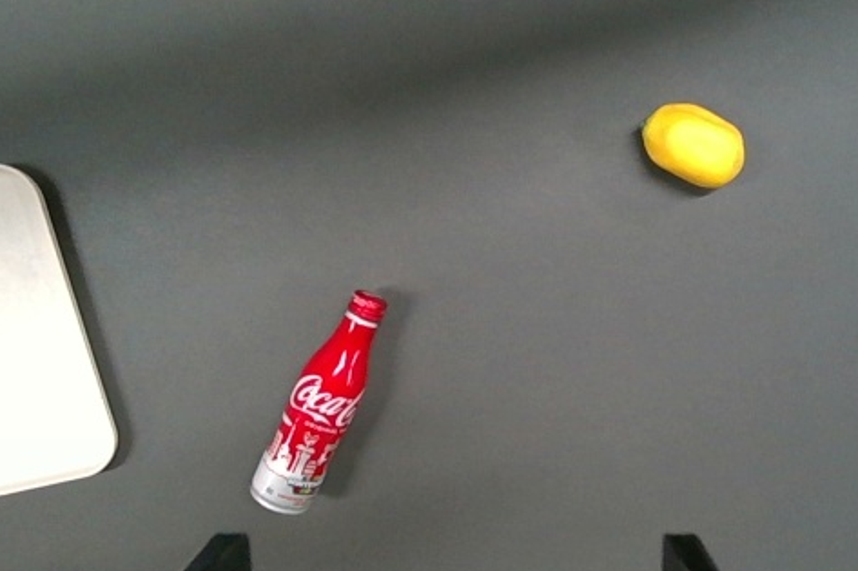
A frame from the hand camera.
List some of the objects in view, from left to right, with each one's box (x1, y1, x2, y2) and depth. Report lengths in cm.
1. red coca-cola bottle: [250, 290, 386, 515], 54.7 cm
2. yellow lemon: [642, 103, 744, 189], 52.4 cm

